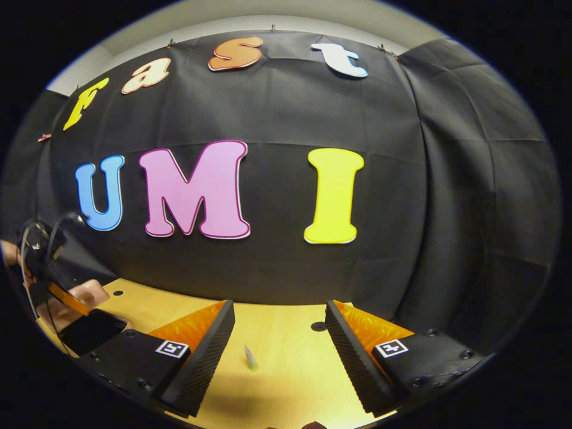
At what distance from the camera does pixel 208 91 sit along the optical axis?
0.441 metres

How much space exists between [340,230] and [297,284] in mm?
242

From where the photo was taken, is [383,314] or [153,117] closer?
[153,117]

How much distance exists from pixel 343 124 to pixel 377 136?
0.386ft

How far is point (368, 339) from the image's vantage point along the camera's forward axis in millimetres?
75

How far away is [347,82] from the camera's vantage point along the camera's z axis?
1.530 feet

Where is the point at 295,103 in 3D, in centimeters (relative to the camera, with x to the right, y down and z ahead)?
(3.3, -37.1, 47.0)

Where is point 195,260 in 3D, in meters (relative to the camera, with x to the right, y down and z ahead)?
(-0.287, 0.164, 0.541)

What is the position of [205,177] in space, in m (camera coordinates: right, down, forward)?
(-0.219, -0.118, 0.481)

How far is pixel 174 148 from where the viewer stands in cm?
46.0

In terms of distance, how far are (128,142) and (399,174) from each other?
91.4 cm

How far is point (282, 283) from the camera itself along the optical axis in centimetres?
57.4

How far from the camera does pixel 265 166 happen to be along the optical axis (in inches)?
19.42

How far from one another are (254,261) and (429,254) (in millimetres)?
603

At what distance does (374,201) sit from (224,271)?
525 mm

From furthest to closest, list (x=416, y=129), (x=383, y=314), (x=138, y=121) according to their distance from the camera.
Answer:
(x=383, y=314) → (x=416, y=129) → (x=138, y=121)

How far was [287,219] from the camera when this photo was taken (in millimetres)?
525

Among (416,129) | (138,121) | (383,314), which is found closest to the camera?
(138,121)

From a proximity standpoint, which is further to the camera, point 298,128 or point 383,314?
point 383,314

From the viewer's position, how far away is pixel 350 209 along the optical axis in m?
0.526

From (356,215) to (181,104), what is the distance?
2.207 ft

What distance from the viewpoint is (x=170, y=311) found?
0.509 metres
